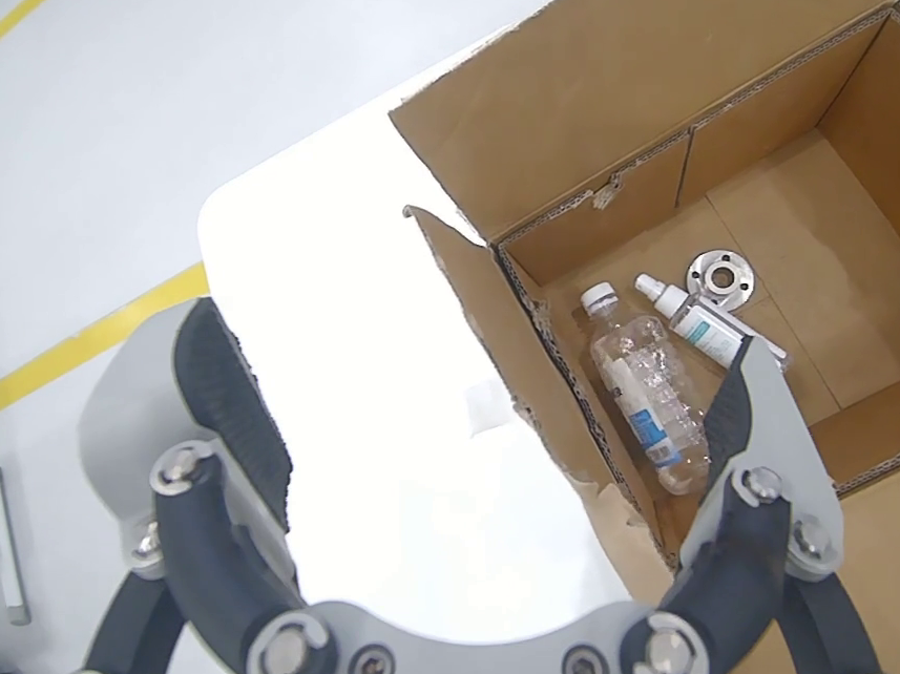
(1) To move the round metal flange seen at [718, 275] off the picture by the shortest route, should it be slid right or left?
A) left
B) right
Solution: B
(2) If a pan meant to centre the small white spray bottle seen at [691, 317] went the wrong way, which edge of the view would the small white spray bottle seen at [691, 317] drift toward, left or right?
A) left
B) right
Solution: B
